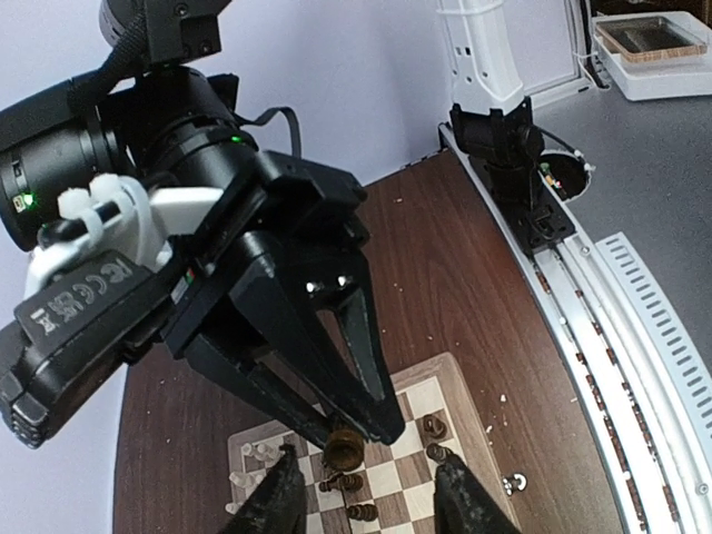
### If I wanted my jaws lined up with the board near x=396, y=472, how far would I slide sideways?
Estimate: 2.5 cm to the right.

### In the wrist image, what vertical offset does the board near x=396, y=472 have from the end effector's pointing axis?
That's 20.3 cm down, gripper frame.

### Is the board near x=396, y=472 still farther away than 8 cm along the line the tool tip is pointing? (Y/N)
Y

